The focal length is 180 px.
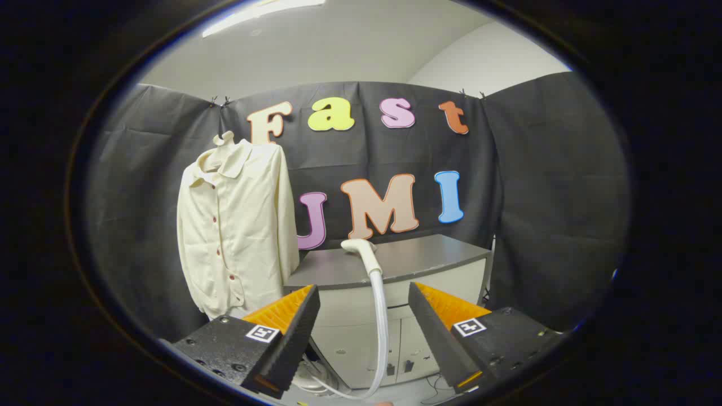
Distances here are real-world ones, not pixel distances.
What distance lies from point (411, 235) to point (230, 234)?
2.531 ft

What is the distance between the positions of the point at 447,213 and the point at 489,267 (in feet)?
1.692

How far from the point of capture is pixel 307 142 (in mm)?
822

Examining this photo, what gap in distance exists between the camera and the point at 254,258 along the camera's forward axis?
376mm

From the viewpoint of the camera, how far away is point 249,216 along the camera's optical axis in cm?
38.6

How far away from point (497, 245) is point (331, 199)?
98.5 cm

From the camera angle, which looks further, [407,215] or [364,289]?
[407,215]

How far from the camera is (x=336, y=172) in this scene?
83.5cm

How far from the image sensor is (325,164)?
2.723 feet

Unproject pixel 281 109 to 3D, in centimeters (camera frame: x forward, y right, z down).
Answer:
(79.8, -48.1, -63.6)

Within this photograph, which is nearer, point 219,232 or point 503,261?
point 219,232

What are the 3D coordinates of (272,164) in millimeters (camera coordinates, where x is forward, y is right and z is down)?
(418, -246, -127)

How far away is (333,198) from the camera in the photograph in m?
0.836

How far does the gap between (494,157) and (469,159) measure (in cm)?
17.8

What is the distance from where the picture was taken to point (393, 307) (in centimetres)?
37.8

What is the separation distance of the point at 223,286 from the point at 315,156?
0.743 metres

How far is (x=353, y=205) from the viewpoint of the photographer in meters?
0.847

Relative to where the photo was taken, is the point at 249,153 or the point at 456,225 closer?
the point at 249,153

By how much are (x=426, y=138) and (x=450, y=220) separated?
516mm

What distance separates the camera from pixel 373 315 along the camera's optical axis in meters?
0.376

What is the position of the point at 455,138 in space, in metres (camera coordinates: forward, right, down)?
(0.891, 0.517, -0.457)
